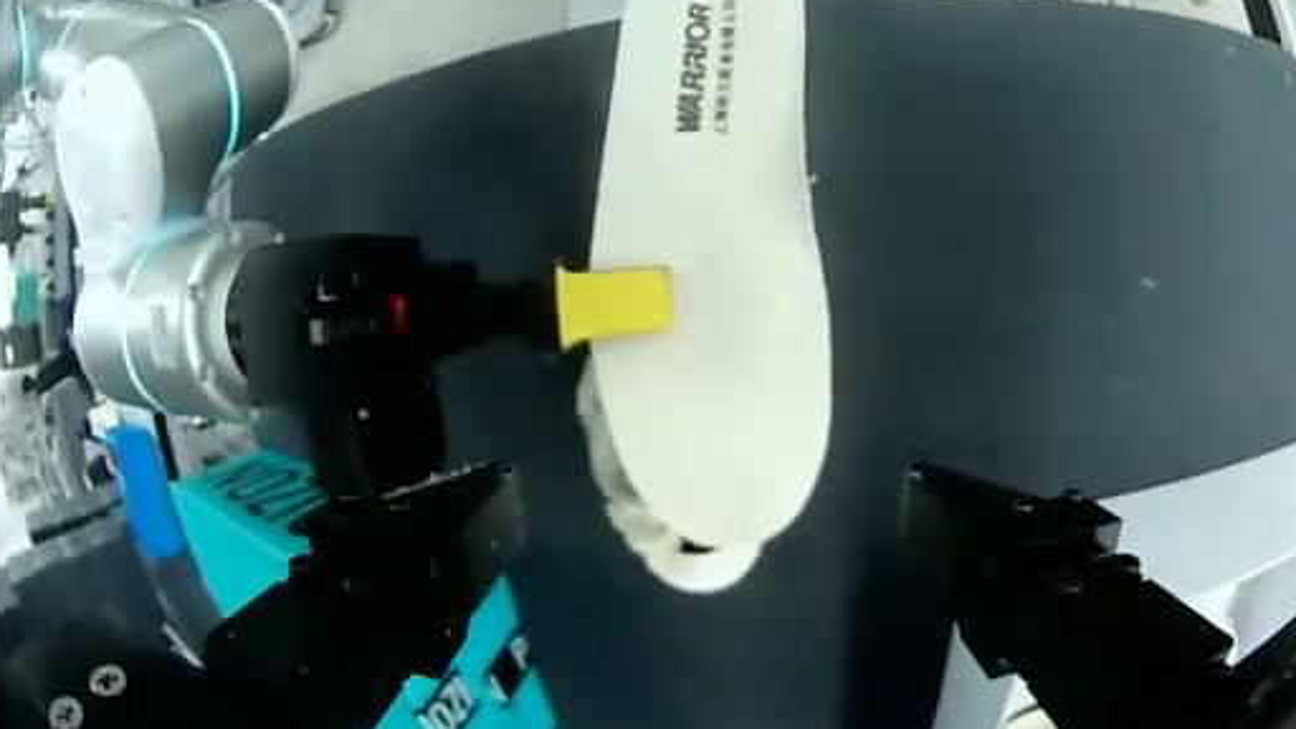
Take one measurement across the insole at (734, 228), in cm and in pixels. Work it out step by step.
Physical span ≈ 7.5 cm
Opposite edges: (593, 231), (813, 227)
Span in the image = √((813 - 593)² + (231 - 227)²) = 220 px
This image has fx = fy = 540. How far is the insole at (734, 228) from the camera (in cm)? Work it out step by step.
Distance from the camera = focal length × physical span / span in the image = 540 × 7.5 / 220 = 18.4 cm
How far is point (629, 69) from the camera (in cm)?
17.8
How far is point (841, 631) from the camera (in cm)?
34.6
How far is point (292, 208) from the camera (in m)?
0.437
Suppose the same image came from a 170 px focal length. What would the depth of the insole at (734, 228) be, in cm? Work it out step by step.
Distance from the camera = focal length × physical span / span in the image = 170 × 7.5 / 220 = 5.8 cm
